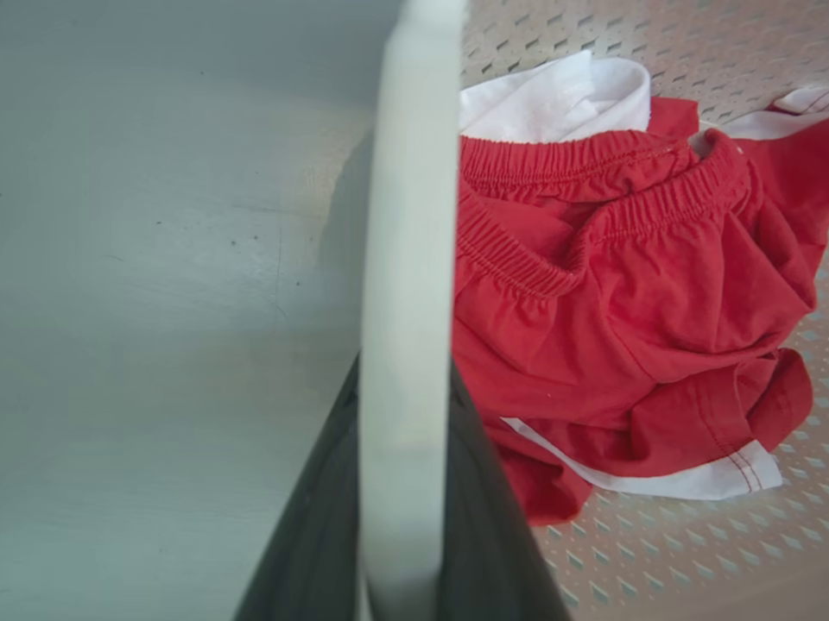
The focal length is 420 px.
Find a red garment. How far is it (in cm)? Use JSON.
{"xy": [639, 247], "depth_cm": 17.0}
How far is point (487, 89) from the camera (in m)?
0.164
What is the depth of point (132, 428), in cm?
19.7
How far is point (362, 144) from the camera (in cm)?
20.1
